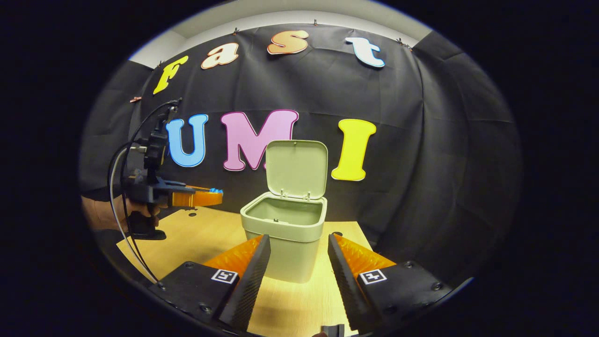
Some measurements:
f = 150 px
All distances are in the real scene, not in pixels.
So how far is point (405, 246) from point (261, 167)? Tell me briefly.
About 884 millimetres.

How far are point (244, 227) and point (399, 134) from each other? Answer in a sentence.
I'd say 719 millimetres.

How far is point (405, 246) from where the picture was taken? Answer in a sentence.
Its depth is about 554 millimetres.

